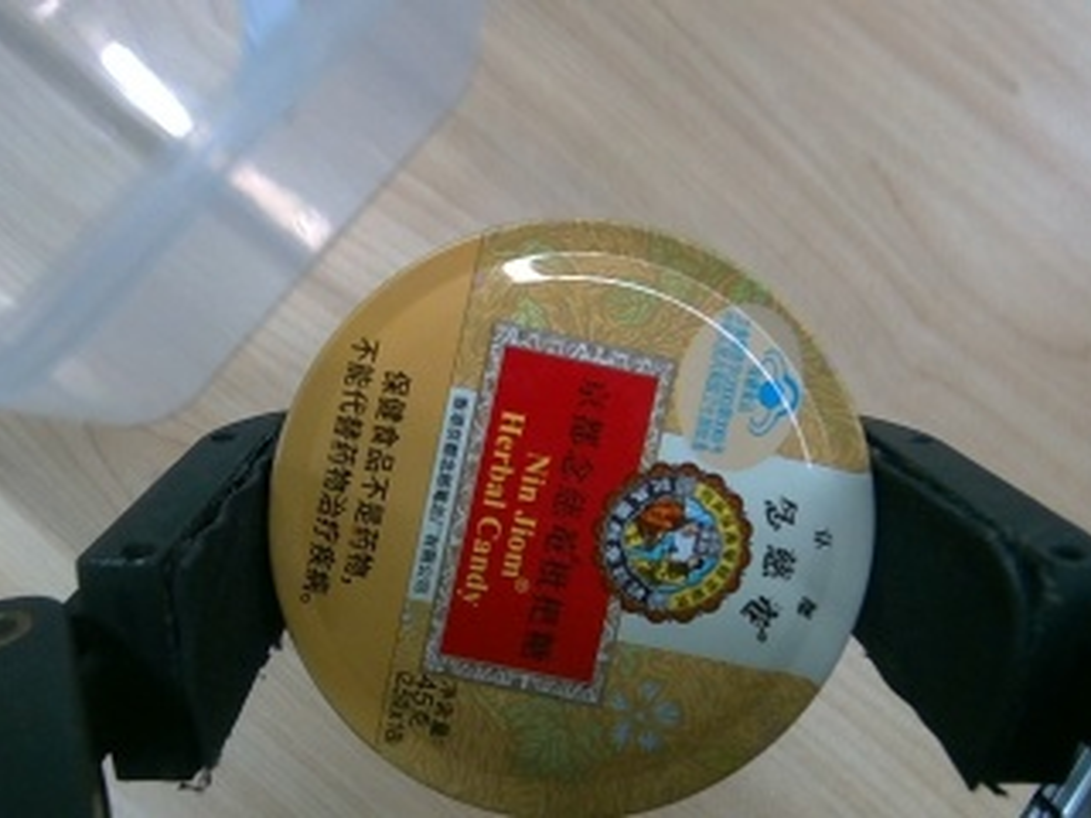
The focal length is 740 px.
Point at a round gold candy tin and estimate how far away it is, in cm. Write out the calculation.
Pixel: (574, 499)
Edges: (274, 518), (871, 518)
Size in pixels = 871 - 274 = 597 px
Physical size: about 6.4 cm
Distance = focal length * physical size / size in pixels = 740 * 6.4 / 597 = 7.9 cm
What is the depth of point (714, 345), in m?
0.078
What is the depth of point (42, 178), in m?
0.221
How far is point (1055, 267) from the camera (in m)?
0.250
